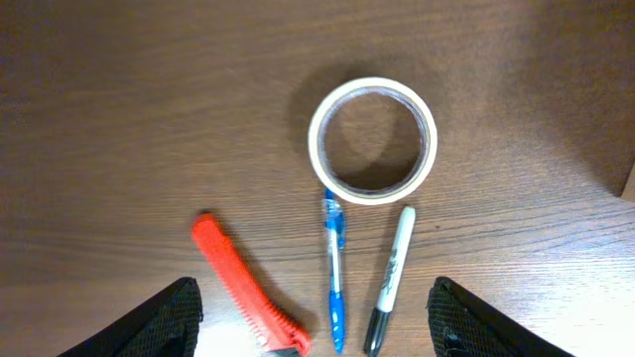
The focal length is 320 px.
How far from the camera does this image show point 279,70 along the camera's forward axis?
0.270 metres

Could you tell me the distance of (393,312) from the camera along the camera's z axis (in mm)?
274

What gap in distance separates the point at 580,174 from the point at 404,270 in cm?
15.1

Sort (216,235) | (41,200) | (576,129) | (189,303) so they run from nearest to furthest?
(189,303)
(576,129)
(216,235)
(41,200)

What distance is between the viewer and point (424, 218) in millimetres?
262

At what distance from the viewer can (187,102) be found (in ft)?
0.941

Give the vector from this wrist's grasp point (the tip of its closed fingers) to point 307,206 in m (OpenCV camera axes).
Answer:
(-0.008, -0.010, 0.183)

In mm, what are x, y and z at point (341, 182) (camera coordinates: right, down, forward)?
(20, 3, 267)

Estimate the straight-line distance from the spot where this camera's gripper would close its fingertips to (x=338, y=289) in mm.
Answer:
190

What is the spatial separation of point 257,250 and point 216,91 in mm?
145

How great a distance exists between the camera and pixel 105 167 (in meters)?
0.309

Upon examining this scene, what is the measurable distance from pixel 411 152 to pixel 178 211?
21.6 cm

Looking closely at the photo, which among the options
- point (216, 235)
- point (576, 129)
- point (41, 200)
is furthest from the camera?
point (41, 200)

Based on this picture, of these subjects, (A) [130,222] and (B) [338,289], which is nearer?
(B) [338,289]

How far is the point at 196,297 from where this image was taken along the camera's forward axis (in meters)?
0.095

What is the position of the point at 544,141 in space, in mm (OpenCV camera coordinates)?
(171, -29, 240)

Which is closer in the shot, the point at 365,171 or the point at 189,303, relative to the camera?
the point at 189,303

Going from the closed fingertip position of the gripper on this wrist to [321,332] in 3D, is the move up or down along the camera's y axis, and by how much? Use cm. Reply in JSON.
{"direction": "down", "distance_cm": 10.4}

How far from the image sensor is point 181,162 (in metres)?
0.294

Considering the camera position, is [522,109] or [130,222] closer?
[522,109]

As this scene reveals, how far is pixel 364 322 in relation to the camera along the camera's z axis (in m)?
0.279

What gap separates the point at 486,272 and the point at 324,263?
0.432 ft

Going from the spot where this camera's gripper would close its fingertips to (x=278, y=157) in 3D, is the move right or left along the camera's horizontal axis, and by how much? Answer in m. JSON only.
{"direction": "left", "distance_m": 0.033}

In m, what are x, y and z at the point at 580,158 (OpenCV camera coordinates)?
(0.196, -0.016, 0.237)

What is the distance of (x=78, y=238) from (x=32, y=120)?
0.414ft

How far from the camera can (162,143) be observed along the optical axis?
295mm

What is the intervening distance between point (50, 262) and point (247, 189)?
0.235 metres
